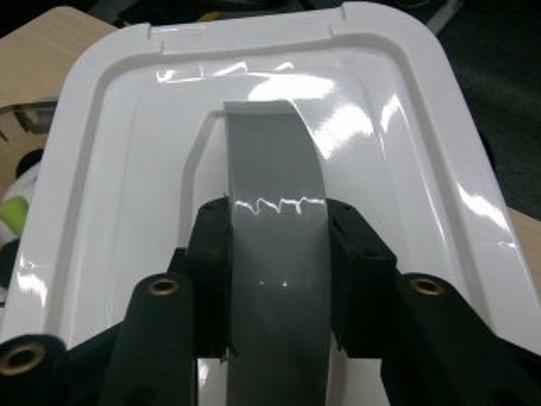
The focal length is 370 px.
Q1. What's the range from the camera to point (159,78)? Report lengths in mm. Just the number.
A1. 177

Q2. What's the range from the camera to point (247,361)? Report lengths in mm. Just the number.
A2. 80

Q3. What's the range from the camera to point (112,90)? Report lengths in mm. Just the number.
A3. 175

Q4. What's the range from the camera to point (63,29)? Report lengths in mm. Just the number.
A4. 541

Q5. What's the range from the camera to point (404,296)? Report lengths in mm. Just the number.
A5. 70

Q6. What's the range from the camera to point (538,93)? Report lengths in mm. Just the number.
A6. 1484

